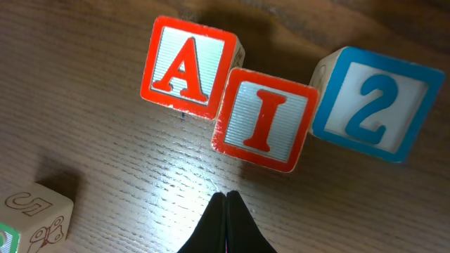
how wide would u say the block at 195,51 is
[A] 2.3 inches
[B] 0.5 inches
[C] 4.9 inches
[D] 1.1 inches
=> [D] 1.1 inches
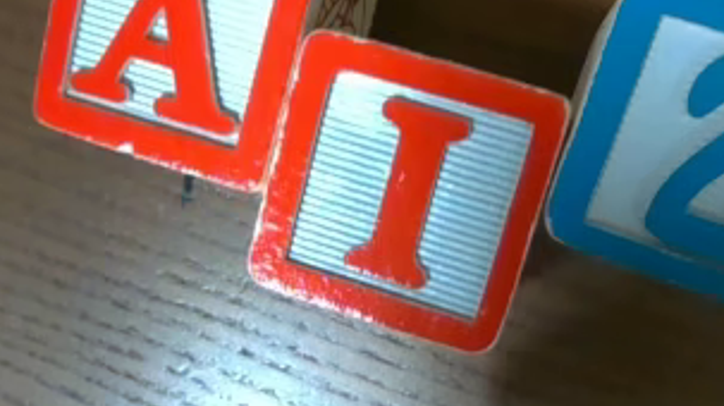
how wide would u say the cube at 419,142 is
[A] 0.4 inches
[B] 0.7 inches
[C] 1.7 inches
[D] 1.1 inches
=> [D] 1.1 inches
